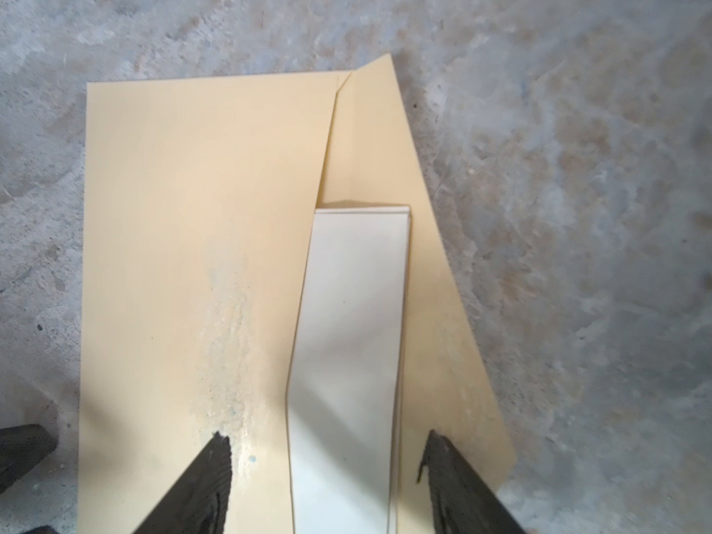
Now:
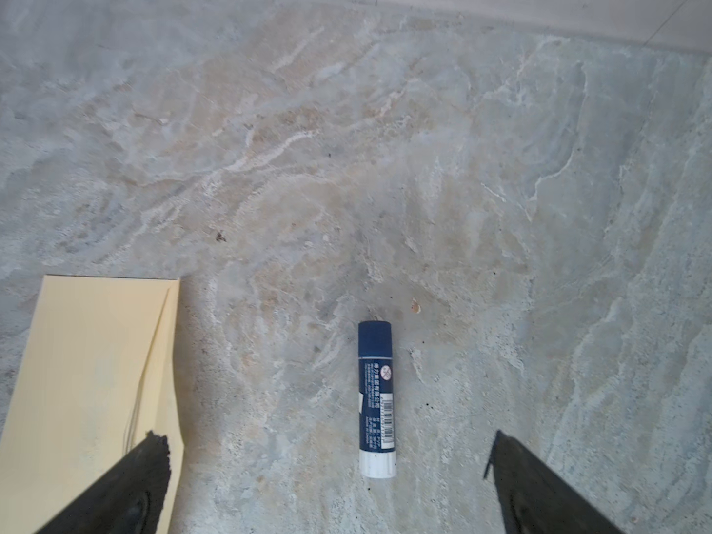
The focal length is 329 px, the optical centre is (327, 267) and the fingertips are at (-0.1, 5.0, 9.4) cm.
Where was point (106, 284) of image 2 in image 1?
[199, 88]
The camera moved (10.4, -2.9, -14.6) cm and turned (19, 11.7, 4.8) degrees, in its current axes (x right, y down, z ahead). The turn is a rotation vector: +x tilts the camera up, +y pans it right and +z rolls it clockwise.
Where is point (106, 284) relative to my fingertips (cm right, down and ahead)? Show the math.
Match in image 1: (199, 88)
Lens distortion: small, but non-square pixels can throw off triangulation
Depth ≈ 27.4 cm
Right of the camera ≈ -18.4 cm
Down from the camera ≈ 1.2 cm
Offset = (right, down, depth) − fingertips = (-18.4, 1.2, 27.4) − (-0.1, 5.0, 9.4) = (-18.3, -3.8, 18.0) cm
Is that point where the fingertips would close? no
